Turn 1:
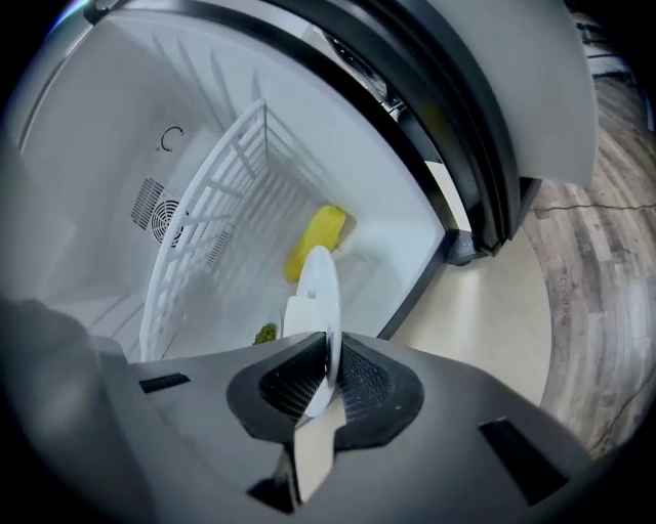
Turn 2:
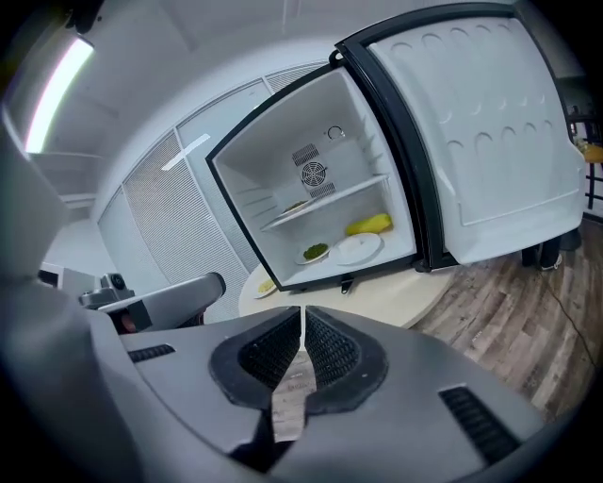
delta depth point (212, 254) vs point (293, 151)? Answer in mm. The gap is 957 mm.
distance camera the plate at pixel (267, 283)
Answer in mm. 574 mm from the camera.
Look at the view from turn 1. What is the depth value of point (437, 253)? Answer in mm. Approximately 122 mm.
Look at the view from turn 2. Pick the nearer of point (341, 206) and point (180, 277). The nearer one is point (341, 206).
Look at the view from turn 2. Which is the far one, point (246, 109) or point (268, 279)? Probably point (246, 109).
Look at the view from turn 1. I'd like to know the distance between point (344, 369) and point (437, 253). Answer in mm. Just about 121 mm.
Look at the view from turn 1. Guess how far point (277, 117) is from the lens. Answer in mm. 91 mm from the camera.
